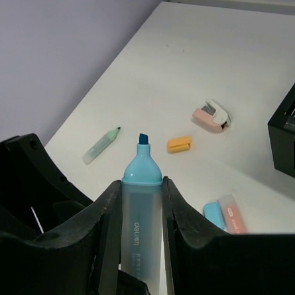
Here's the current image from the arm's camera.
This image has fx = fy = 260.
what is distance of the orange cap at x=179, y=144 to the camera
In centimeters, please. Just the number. 45
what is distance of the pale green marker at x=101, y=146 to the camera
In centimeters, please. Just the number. 55
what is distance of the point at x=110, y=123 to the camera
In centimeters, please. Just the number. 58
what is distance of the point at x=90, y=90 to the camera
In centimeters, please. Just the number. 67
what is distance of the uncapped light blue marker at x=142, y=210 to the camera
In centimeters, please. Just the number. 15
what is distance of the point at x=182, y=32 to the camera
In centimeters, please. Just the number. 61
